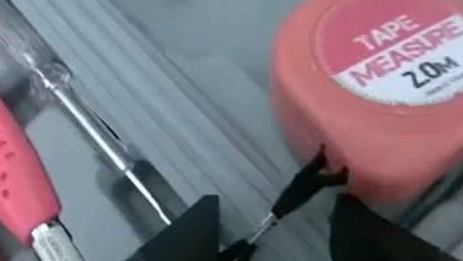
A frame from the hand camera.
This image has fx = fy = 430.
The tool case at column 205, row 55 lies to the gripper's left.
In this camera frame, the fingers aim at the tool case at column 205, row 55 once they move up.
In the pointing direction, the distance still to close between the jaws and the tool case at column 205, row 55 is 52 mm.
